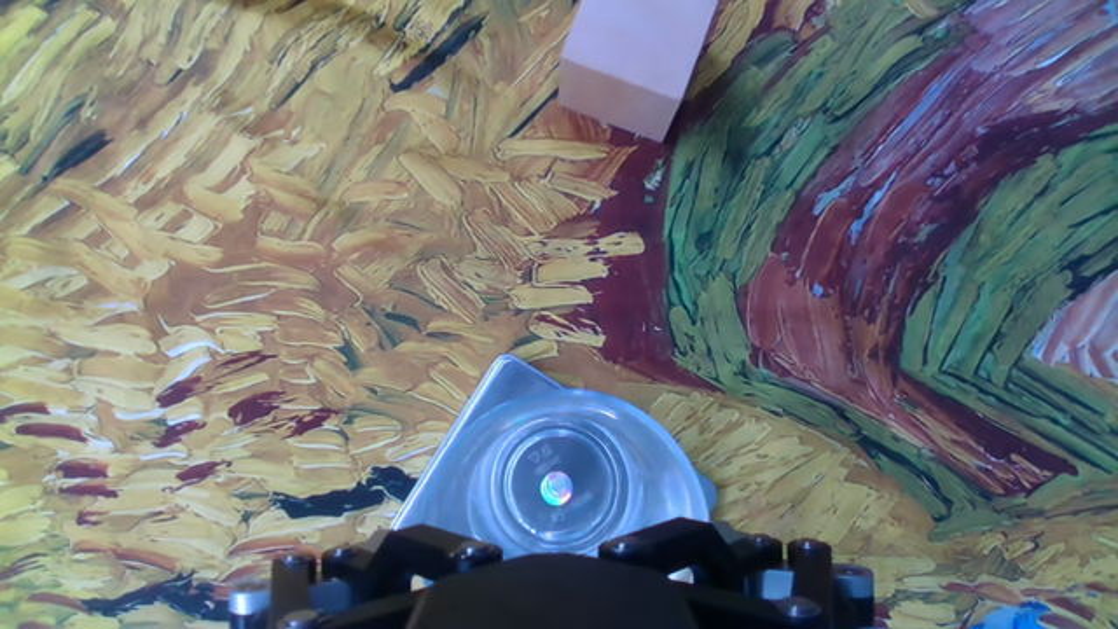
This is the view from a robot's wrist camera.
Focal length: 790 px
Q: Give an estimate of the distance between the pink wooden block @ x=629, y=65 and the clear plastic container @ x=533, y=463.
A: The real-world distance between the pink wooden block @ x=629, y=65 and the clear plastic container @ x=533, y=463 is approximately 19.2 centimeters.
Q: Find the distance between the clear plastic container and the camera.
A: The clear plastic container is at a depth of 38.3 centimeters.
